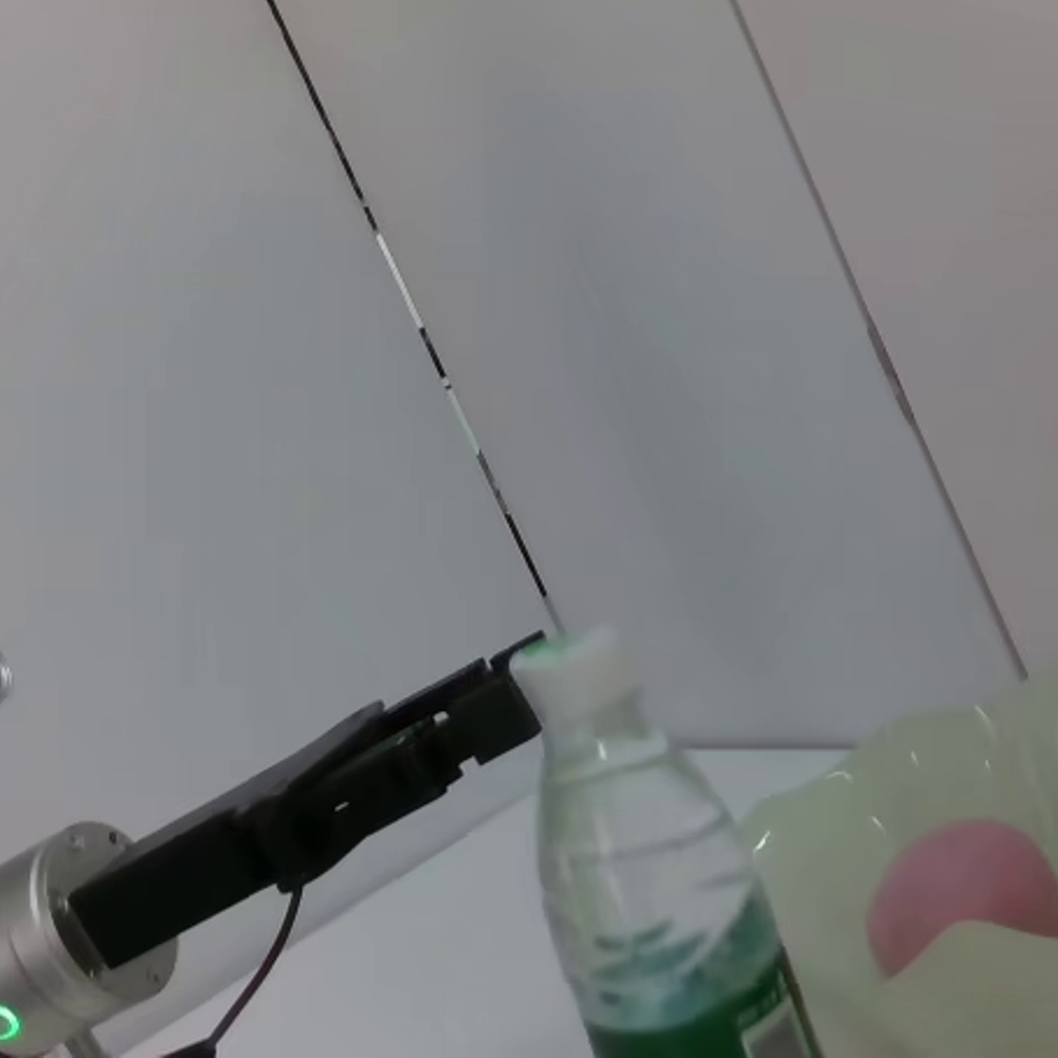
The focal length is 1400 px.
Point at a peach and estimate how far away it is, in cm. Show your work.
Pixel: (966, 901)
Edges: (868, 911), (1052, 871)
Apparent size = sqrt((1052 - 868)**2 + (911 - 871)**2) = 188 px
Actual size ~ 6.4 cm
Distance = focal length * actual size / apparent size = 1400 * 6.4 / 188 = 47.7 cm
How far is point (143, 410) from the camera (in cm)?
87.5
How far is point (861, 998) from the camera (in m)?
0.450
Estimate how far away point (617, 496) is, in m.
0.866
